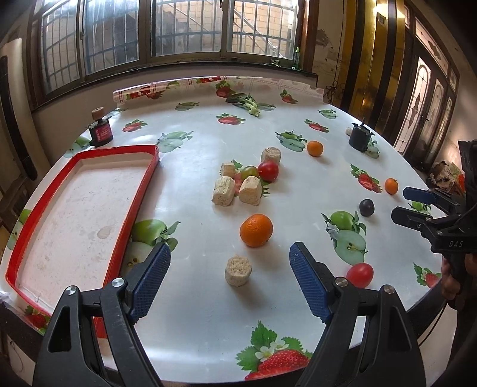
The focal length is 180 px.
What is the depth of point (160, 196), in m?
0.249
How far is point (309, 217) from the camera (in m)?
0.234
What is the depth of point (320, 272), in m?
0.077
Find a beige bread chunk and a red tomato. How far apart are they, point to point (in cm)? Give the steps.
Beige bread chunk: at (239, 268), depth ≈ 15.5 cm
Red tomato: at (360, 274), depth ≈ 14.3 cm
Offset across the image ≈ 13.0 cm
Depth offset = 15.5 - 14.3 = 1.2 cm
Distance = √(offset across the image² + depth offset²) = √(13.0² + 1.2²) = 13.1 cm
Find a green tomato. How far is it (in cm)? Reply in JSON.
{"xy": [342, 219], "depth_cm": 23.1}
